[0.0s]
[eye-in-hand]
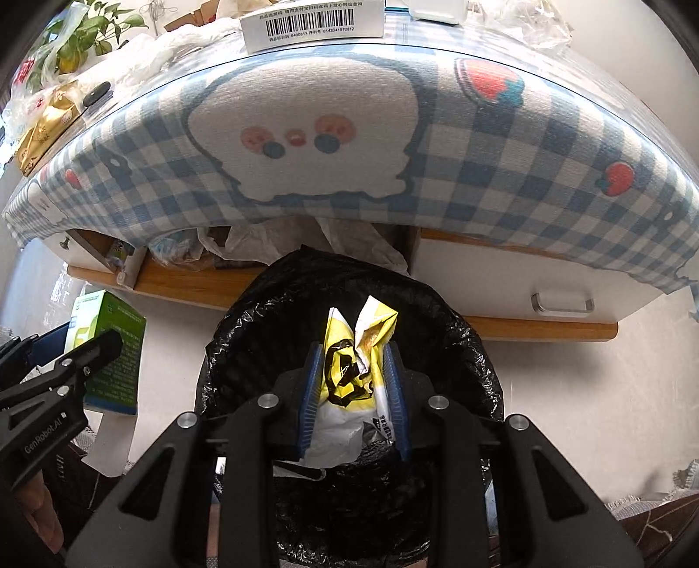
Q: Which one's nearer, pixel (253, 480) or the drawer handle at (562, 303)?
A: Pixel (253, 480)
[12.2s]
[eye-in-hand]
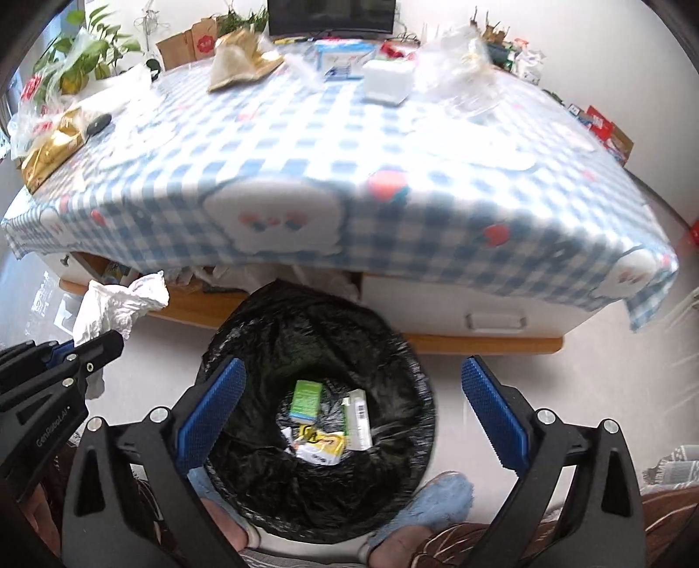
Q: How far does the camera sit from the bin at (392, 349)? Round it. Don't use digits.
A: Twelve inches
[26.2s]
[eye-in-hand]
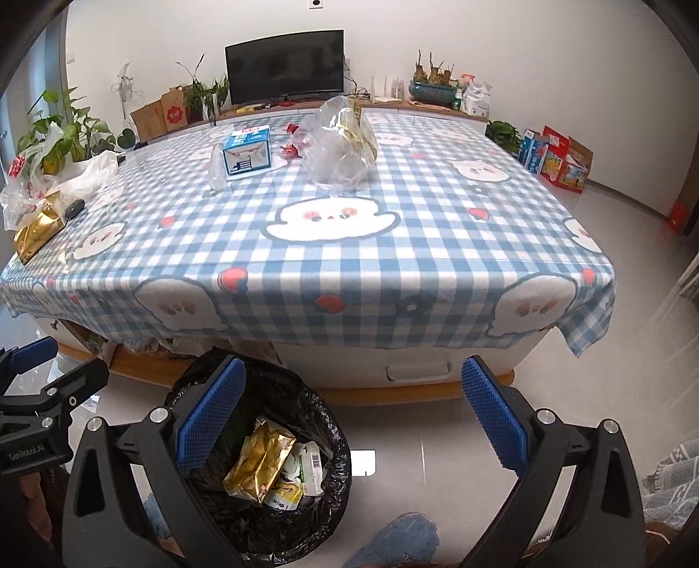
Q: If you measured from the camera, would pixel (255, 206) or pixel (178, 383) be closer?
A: Pixel (255, 206)
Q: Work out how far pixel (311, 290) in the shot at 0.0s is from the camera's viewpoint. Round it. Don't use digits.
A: Ten inches
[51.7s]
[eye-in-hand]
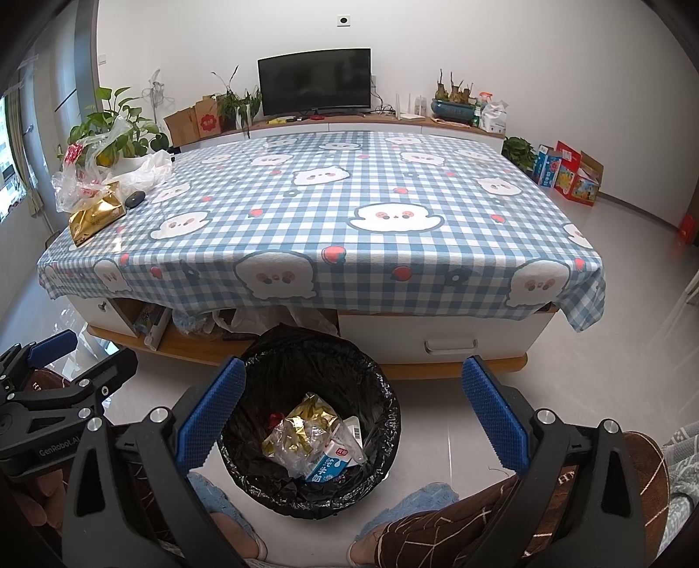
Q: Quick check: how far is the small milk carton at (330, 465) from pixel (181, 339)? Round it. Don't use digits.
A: Eighteen inches
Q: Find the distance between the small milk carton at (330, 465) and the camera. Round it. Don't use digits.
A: Eighteen inches
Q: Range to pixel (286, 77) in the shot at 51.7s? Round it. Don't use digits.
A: Fifty-one inches
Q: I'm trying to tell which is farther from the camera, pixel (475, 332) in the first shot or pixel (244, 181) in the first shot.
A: Pixel (475, 332) in the first shot
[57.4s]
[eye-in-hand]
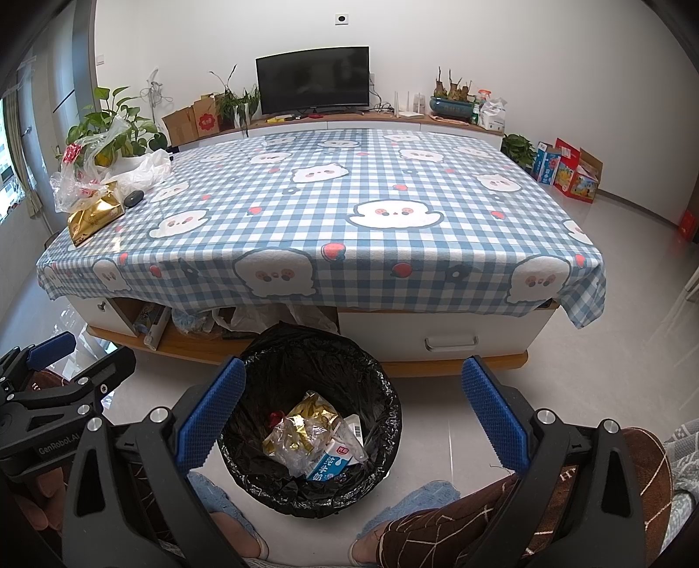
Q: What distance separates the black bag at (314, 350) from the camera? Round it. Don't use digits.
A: Seventeen inches
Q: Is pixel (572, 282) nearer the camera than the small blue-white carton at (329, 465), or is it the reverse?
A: Pixel (572, 282)
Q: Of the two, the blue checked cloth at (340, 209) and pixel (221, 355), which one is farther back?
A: Pixel (221, 355)
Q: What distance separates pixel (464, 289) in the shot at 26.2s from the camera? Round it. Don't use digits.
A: Eight inches
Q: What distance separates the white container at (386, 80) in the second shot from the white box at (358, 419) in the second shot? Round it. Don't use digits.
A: Nineteen inches
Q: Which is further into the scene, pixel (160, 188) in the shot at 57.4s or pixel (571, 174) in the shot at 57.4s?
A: Pixel (571, 174) in the shot at 57.4s
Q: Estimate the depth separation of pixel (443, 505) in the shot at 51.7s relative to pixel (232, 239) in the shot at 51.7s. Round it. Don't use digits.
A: Three inches
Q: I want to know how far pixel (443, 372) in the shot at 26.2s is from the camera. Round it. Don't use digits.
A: Fifteen inches
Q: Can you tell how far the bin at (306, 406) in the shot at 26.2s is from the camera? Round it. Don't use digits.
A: Thirteen inches
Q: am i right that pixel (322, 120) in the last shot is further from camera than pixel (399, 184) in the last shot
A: Yes
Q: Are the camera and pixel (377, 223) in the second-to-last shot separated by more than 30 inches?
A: No
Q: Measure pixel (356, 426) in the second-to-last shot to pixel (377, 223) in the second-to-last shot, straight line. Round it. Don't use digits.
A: Seventeen inches
